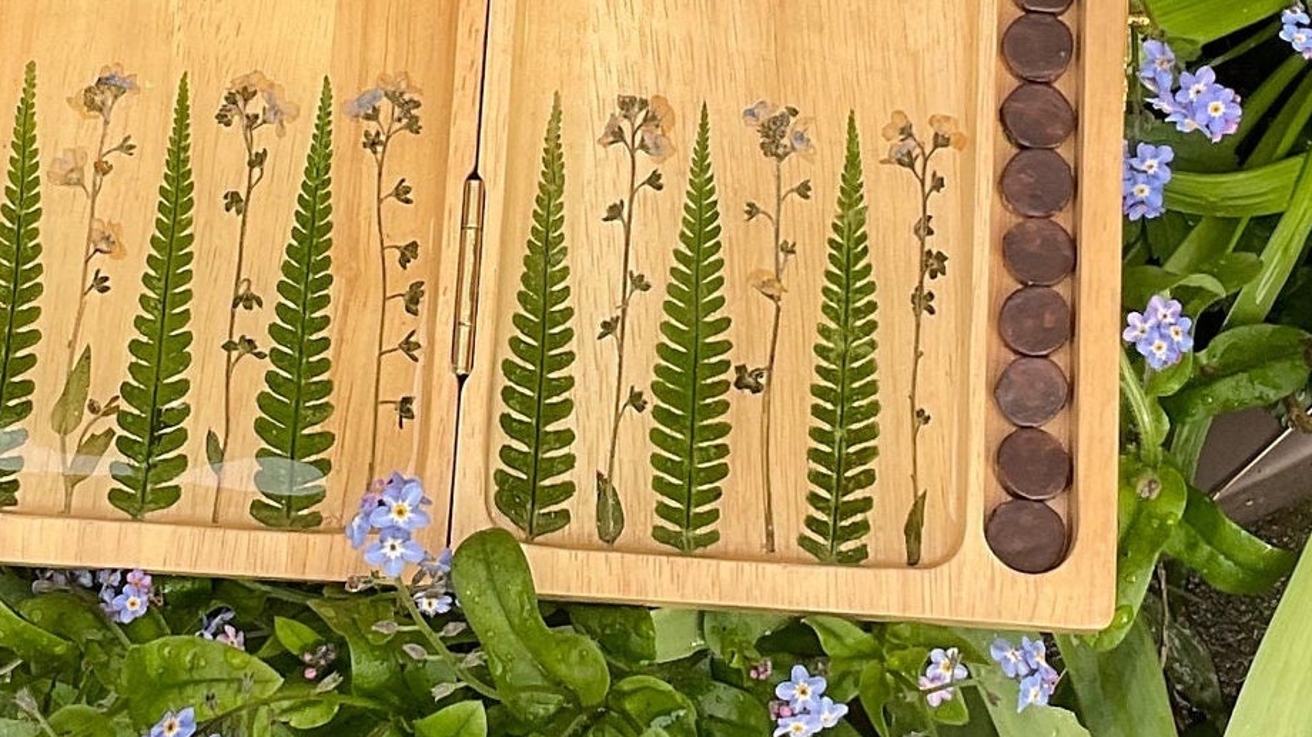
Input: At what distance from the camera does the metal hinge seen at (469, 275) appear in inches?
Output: 20.6 inches.
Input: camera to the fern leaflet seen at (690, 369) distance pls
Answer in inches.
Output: 20.6 inches.
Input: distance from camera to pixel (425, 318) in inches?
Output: 20.6 inches.
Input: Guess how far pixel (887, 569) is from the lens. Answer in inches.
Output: 20.4 inches.
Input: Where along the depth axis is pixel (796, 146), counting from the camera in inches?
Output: 20.9 inches.
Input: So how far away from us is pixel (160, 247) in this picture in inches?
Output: 20.8 inches.
